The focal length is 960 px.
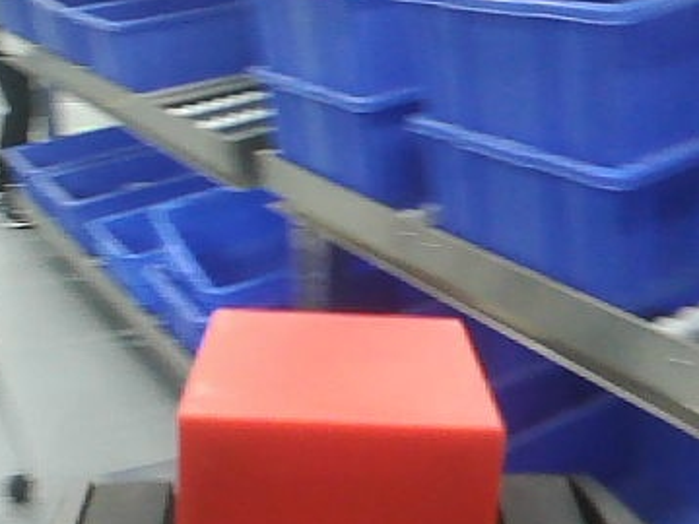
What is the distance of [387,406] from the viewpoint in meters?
0.101

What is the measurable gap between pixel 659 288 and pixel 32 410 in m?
2.143

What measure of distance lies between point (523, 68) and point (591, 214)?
159 mm

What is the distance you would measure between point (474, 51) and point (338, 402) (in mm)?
930

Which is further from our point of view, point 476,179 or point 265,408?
point 476,179

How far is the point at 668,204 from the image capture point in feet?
3.095

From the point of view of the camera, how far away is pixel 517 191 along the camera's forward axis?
98.8cm

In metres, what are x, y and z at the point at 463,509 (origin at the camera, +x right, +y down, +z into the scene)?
(0.012, 0.026, 0.100)

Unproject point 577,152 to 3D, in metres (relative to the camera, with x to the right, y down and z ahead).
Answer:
(0.221, -0.106, 0.940)

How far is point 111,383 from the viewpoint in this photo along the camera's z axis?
112.62 inches

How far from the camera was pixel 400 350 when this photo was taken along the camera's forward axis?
0.372ft

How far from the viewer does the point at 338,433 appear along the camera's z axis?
0.098m

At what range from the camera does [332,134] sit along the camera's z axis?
1217mm

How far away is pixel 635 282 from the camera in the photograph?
0.951 metres

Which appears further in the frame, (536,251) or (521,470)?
(521,470)

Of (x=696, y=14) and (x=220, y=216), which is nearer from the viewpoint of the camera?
(x=696, y=14)

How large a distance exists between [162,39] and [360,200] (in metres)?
0.896
